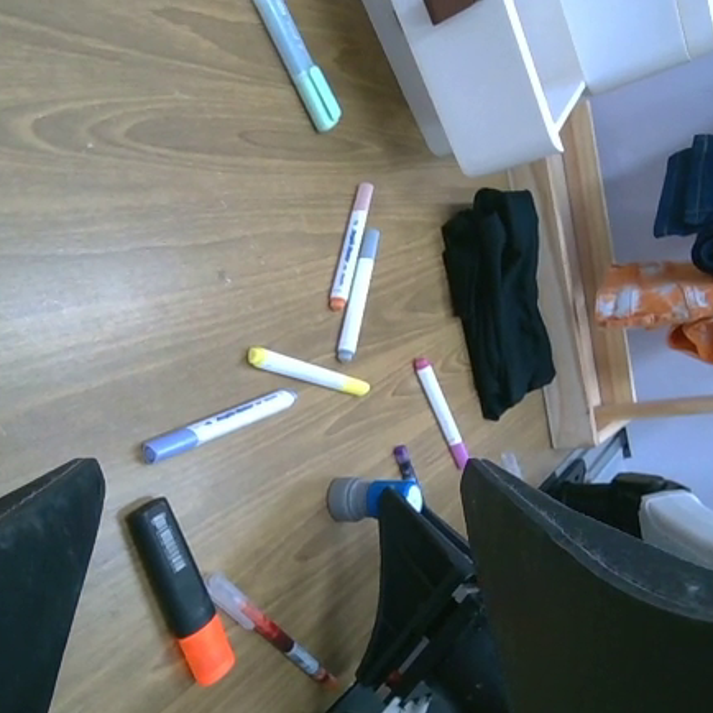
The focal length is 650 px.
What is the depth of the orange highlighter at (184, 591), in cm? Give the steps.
Actual span ≈ 2.5 cm
Endpoints: (159, 602), (203, 583)
Apparent span = √((203 - 159)² + (602 - 583)²) = 48 px
Distance from the camera = focal length × actual span / apparent span = 650 × 2.5 / 48 = 33.9 cm
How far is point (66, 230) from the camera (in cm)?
33.0
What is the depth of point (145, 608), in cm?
34.3
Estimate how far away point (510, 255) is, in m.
0.64
